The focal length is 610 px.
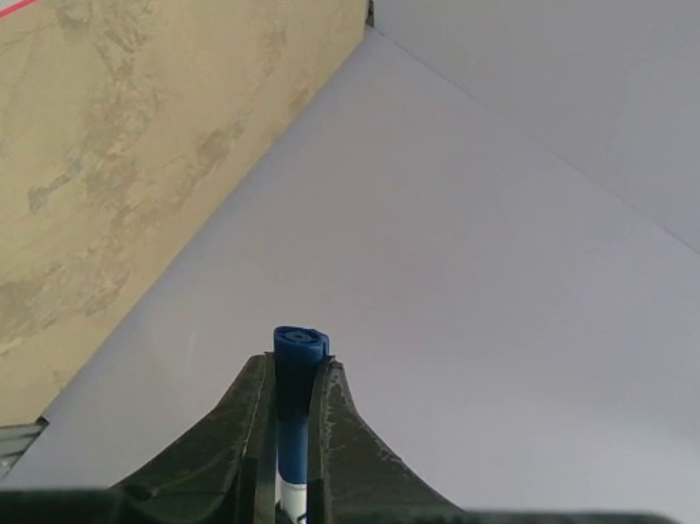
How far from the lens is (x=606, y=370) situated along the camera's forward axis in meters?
0.839

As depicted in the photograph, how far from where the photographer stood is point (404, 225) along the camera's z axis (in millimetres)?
873

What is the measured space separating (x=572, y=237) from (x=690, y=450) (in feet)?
1.059

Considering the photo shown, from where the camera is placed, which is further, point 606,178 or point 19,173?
point 606,178

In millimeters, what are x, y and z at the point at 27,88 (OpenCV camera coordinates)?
(-212, -114, 394)

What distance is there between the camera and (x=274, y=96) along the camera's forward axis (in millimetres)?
759

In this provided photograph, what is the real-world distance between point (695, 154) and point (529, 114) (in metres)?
0.220

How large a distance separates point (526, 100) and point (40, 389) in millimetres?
728

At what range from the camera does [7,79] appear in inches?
14.75

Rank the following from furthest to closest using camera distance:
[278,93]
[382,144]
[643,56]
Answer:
1. [382,144]
2. [278,93]
3. [643,56]

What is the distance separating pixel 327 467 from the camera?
0.080 meters

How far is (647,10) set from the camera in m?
0.590

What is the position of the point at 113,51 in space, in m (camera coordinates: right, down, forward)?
(-0.174, -0.155, 0.444)

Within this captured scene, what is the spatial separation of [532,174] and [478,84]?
0.495 ft

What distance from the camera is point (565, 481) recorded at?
806 mm

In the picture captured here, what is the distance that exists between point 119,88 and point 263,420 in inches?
17.58

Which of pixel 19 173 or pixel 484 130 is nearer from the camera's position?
pixel 19 173

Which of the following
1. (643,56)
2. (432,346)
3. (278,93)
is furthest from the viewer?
(432,346)

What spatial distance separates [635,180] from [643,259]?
0.121 metres

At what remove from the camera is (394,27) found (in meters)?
0.894

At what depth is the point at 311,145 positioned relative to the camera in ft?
2.934

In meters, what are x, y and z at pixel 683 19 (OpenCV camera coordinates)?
(0.307, -0.224, 0.572)
